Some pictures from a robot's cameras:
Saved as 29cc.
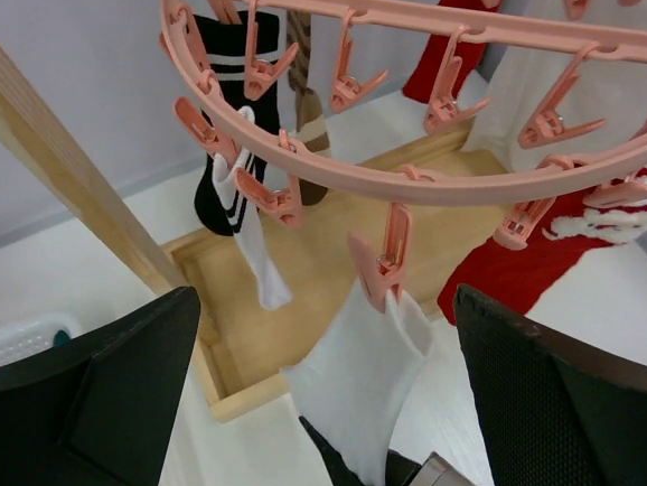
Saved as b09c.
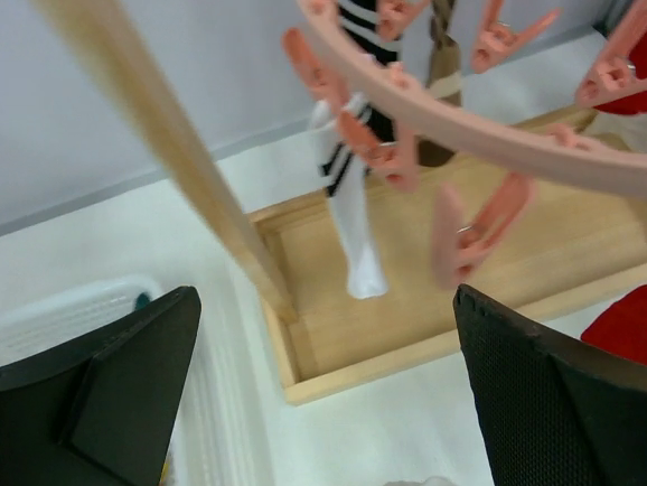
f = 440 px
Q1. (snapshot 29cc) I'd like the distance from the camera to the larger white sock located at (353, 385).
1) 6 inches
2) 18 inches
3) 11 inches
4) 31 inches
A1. 3

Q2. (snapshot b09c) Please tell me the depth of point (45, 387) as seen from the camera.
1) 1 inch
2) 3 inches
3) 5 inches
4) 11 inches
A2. 2

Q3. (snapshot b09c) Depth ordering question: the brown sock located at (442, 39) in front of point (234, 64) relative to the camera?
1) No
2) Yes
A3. 2

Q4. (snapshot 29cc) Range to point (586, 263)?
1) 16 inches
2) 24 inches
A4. 2

